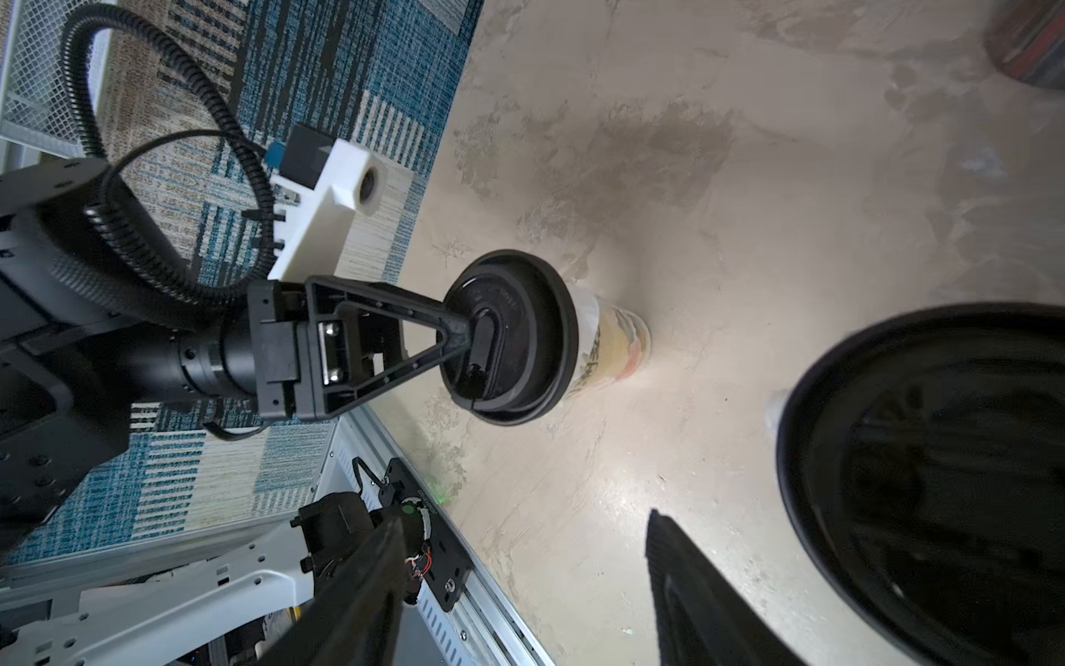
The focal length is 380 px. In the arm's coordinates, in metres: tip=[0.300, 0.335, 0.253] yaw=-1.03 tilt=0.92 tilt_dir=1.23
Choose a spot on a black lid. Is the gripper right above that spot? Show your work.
Black lid: at (508, 380)
Where the gripper would land: (739, 458)
Gap right in the picture ≈ -0.064 m
Gap up in the picture ≈ 0.045 m
Picture right, in the arm's axes = (cos(yaw), sin(yaw)) = (cos(-1.03), sin(-1.03)) = (0.515, -0.857)
Picture up, in the arm's axes = (-sin(yaw), cos(yaw)) = (0.857, 0.515)
Move = gap right * picture right + gap up * picture up = -0.064 * (0.515, -0.857) + 0.045 * (0.857, 0.515) = (0.006, 0.078) m
Target = tip + move = (0.300, 0.335) + (0.006, 0.078) = (0.306, 0.413) m
Length of the move = sqrt(0.006^2 + 0.078^2) = 0.078 m
Lined up (within 0.02 m)? 0.078 >= 0.02, so no
